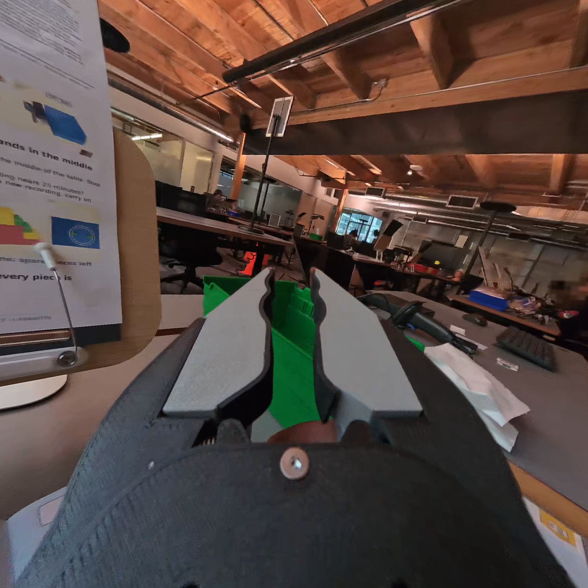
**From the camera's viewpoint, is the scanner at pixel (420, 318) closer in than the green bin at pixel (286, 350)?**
nope

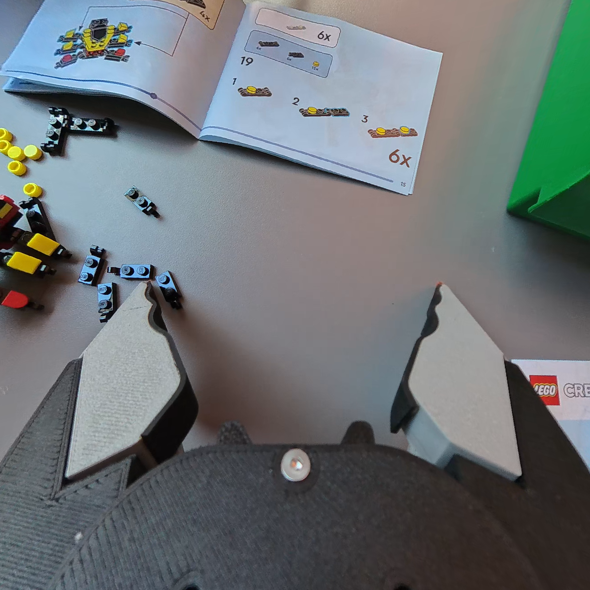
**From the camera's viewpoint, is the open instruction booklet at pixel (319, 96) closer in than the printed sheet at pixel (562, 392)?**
nope

